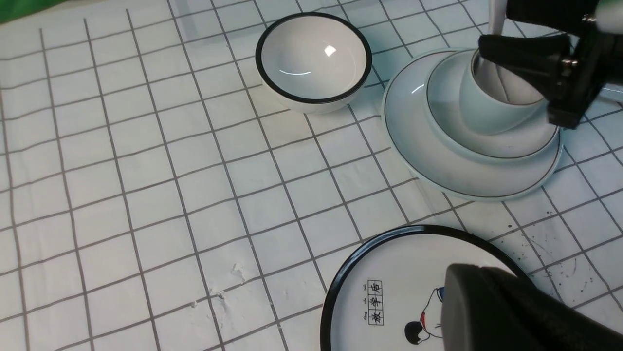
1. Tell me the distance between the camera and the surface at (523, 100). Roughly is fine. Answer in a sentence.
The surface at (523, 100) has a depth from the camera of 40 cm.
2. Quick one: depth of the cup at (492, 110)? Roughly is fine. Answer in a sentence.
The cup at (492, 110) has a depth from the camera of 39 cm.
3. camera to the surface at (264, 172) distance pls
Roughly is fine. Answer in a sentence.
The estimated depth of the surface at (264, 172) from the camera is 43 cm.
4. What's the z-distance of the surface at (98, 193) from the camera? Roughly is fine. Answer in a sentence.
From the lens, the surface at (98, 193) is about 41 cm away.
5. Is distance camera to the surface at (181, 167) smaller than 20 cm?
Nope.
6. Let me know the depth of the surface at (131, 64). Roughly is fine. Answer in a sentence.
The distance from the camera to the surface at (131, 64) is 48 cm.
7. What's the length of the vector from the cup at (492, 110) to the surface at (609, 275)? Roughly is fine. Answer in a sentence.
The Euclidean distance from the cup at (492, 110) to the surface at (609, 275) measures 19 cm.
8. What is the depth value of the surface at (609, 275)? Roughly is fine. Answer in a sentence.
Measured from the camera, the surface at (609, 275) is 40 cm away.
